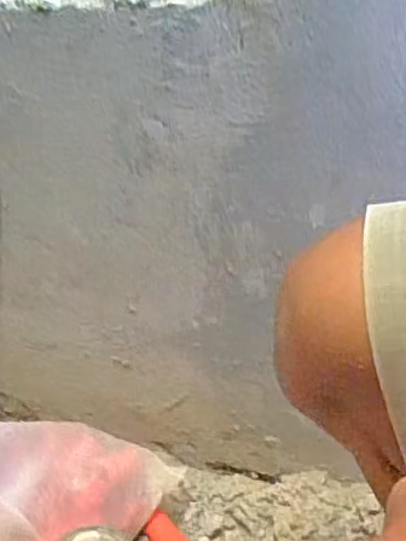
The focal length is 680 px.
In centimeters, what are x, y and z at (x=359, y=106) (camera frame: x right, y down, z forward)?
(12.4, -12.8, 57.5)

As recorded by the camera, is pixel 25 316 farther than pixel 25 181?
Yes

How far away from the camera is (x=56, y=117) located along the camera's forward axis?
2.333ft

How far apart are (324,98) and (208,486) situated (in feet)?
1.527

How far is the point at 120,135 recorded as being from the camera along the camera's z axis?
2.258ft

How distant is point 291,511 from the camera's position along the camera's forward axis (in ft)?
2.412

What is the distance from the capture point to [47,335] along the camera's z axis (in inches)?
33.43

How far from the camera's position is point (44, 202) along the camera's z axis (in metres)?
0.760

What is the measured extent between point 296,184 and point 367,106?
0.281ft

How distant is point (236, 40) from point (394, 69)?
133mm

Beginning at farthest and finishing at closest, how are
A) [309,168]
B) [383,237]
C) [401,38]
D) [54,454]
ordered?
1. [54,454]
2. [309,168]
3. [401,38]
4. [383,237]

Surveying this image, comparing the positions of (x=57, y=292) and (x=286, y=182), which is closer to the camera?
(x=286, y=182)

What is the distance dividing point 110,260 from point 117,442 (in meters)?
0.214

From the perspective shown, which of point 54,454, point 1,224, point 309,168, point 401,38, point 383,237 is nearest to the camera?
point 383,237

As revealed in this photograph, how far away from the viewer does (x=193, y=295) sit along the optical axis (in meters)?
0.725

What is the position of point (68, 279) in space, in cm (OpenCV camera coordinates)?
(-15.6, 1.1, 79.1)

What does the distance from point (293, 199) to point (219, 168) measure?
0.076 metres

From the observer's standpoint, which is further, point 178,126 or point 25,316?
point 25,316

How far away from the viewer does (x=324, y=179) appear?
606 mm

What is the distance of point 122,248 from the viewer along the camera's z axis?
0.740 metres

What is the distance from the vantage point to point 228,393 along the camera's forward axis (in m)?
0.762

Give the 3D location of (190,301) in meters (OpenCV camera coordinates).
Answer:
(-0.014, 0.034, 0.732)

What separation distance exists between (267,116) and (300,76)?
0.041 m
